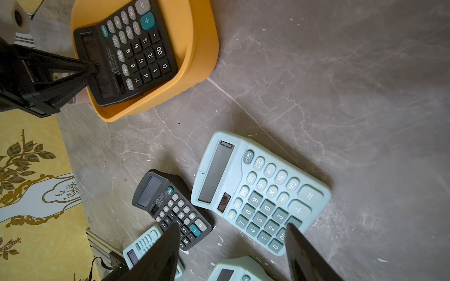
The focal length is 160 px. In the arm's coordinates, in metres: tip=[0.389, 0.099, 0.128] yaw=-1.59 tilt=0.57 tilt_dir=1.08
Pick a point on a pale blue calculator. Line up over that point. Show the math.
Pale blue calculator: at (258, 191)
Spot straight below the gripper: (274, 170)
Offset right in the image ≈ -0.017 m
Offset up in the image ≈ -0.030 m
Image right, in the arm's axes = (cos(yaw), sin(yaw)) = (cos(-1.59), sin(-1.59)) = (-0.019, -1.000)
Image up, in the arm's axes = (-sin(yaw), cos(yaw)) = (1.000, -0.019)
Move = offset right * image right + offset up * image up = -0.017 * (-0.019, -1.000) + (-0.030) * (1.000, -0.019) = (-0.030, 0.018) m
New position = tip + move = (0.389, 0.099) + (-0.030, 0.018) = (0.359, 0.117) m
Length of the move = sqrt((-0.030)^2 + 0.018^2) = 0.035 m
Lined up before moving (within 0.02 m)? 0.035 >= 0.02, so no
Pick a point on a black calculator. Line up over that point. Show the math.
Black calculator: at (127, 46)
Spot straight below the gripper: (274, 170)
Offset right in the image ≈ -0.238 m
Offset up in the image ≈ 0.151 m
Image right, in the arm's axes = (cos(yaw), sin(yaw)) = (cos(-1.59), sin(-1.59)) = (-0.019, -1.000)
Image up, in the arm's axes = (-sin(yaw), cos(yaw)) = (1.000, -0.019)
Move = offset right * image right + offset up * image up = -0.238 * (-0.019, -1.000) + 0.151 * (1.000, -0.019) = (0.156, 0.235) m
New position = tip + move = (0.389, 0.099) + (0.156, 0.235) = (0.545, 0.334) m
Length of the move = sqrt(0.156^2 + 0.235^2) = 0.282 m
Lined up before moving (within 0.02 m)? 0.282 >= 0.02, so no
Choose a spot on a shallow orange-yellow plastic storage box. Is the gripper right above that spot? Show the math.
Shallow orange-yellow plastic storage box: at (197, 30)
Spot straight below the gripper: (274, 170)
Offset right in the image ≈ -0.077 m
Offset up in the image ≈ 0.137 m
Image right, in the arm's axes = (cos(yaw), sin(yaw)) = (cos(-1.59), sin(-1.59)) = (-0.019, -1.000)
Image up, in the arm's axes = (-sin(yaw), cos(yaw)) = (1.000, -0.019)
Move = offset right * image right + offset up * image up = -0.077 * (-0.019, -1.000) + 0.137 * (1.000, -0.019) = (0.138, 0.074) m
New position = tip + move = (0.389, 0.099) + (0.138, 0.074) = (0.527, 0.173) m
Length of the move = sqrt(0.138^2 + 0.074^2) = 0.157 m
Lined up (within 0.02 m)? 0.157 >= 0.02, so no
